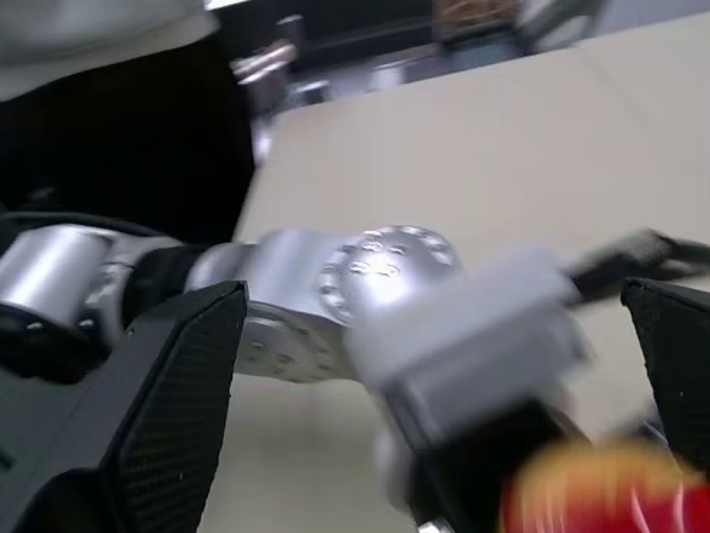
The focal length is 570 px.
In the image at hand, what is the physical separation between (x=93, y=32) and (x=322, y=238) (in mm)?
664

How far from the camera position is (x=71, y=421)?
63mm

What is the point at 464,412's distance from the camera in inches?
5.04

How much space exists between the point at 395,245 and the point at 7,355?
0.632 feet

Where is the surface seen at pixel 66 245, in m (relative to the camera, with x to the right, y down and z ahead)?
(-0.143, -0.010, 0.282)

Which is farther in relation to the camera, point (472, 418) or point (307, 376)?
point (307, 376)

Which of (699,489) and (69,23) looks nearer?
(699,489)

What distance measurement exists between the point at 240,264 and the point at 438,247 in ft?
0.293

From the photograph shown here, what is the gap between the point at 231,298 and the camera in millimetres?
97

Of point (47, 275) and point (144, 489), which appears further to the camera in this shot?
point (47, 275)

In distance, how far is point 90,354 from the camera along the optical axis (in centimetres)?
27.8

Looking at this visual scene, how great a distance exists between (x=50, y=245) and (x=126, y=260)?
0.036m

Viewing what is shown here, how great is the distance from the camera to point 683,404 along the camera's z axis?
8.5 cm

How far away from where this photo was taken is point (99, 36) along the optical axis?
741 mm

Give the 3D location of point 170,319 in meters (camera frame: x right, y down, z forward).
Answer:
(-0.026, 0.007, 0.080)

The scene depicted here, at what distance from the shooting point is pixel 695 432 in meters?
0.082

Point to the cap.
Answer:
[613,513]

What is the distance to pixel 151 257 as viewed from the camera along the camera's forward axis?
0.284 m
